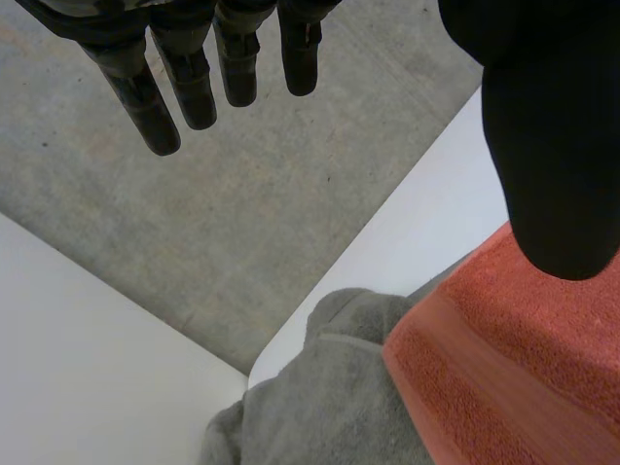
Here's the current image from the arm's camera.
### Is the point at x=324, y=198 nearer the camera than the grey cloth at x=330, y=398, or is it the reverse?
grey cloth at x=330, y=398

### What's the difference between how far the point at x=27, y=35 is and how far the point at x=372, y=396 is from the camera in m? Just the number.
0.256

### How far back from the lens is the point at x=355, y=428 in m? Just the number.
0.274

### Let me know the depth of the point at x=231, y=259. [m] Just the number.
0.641

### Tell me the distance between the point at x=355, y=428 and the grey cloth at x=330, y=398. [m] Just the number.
0.057

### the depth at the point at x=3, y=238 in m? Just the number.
0.517

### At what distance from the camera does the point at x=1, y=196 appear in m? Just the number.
0.575

